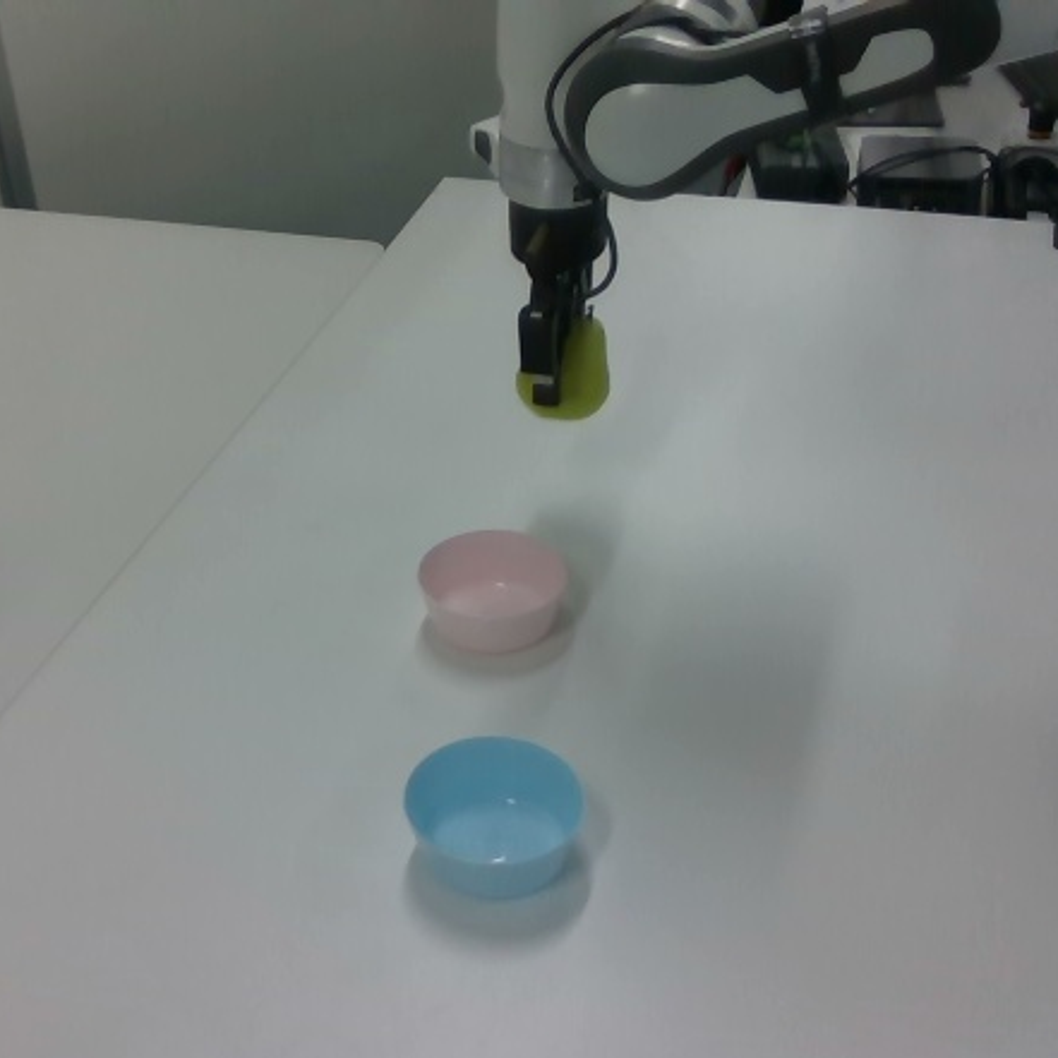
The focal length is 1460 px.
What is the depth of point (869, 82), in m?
0.859
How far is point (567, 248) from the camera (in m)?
1.088
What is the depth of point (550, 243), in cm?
108.7
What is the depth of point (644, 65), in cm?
89.4
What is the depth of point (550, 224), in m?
1.091
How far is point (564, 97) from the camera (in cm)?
100.6
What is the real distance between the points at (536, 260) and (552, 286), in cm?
2.4
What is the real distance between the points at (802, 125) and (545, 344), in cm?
27.5
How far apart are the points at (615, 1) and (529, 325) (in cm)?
23.8
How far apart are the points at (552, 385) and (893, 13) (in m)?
0.401
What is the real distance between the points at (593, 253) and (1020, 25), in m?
0.339
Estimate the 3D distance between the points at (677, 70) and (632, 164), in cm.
6.1
